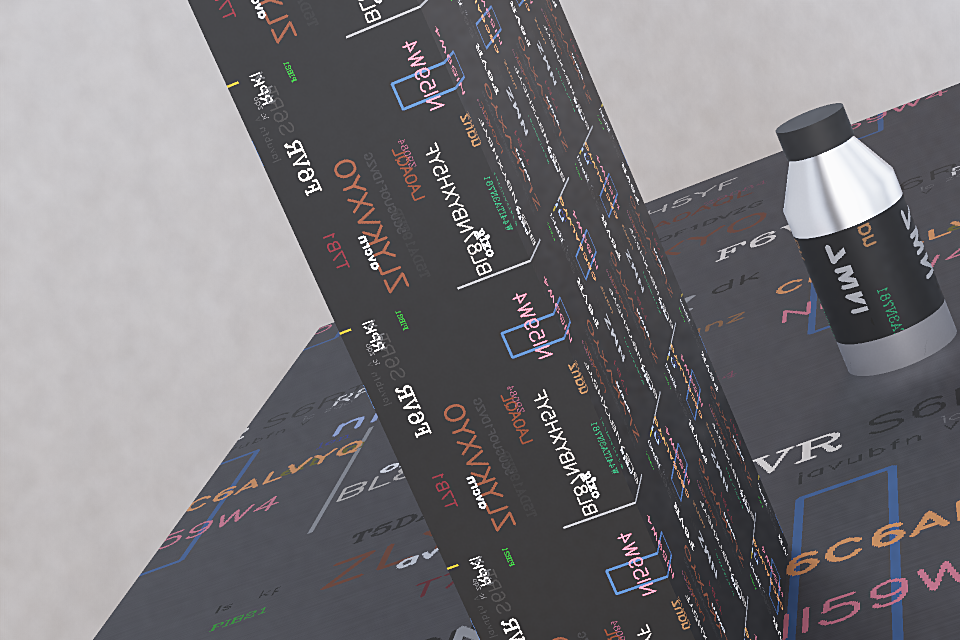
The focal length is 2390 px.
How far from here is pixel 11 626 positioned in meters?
3.476

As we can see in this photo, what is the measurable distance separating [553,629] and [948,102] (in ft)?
2.759

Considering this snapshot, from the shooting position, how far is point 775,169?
1453 mm

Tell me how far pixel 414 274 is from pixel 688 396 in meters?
0.169

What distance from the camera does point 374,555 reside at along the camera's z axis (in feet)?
3.455

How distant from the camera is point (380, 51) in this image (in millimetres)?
618

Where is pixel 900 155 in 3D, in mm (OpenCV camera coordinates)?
(238, -93, 1351)

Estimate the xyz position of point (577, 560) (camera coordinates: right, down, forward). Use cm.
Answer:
(2.7, 6.6, 65.1)

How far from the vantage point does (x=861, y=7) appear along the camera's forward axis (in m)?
5.112

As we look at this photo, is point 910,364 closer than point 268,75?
No

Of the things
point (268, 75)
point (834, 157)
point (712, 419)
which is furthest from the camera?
point (834, 157)

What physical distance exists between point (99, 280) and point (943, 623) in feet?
9.890

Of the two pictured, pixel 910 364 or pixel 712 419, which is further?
pixel 910 364

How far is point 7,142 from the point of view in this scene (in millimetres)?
3581

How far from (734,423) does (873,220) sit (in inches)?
6.84

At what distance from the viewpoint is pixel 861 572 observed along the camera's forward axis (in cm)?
80.6

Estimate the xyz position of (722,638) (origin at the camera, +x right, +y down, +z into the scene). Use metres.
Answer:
(0.070, 0.092, 0.688)

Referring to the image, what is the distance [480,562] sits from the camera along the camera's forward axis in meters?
0.655

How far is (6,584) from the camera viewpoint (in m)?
3.479

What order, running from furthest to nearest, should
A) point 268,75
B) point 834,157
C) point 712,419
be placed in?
point 834,157, point 712,419, point 268,75

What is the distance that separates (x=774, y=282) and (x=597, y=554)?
0.575 metres

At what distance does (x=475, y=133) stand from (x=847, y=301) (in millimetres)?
403
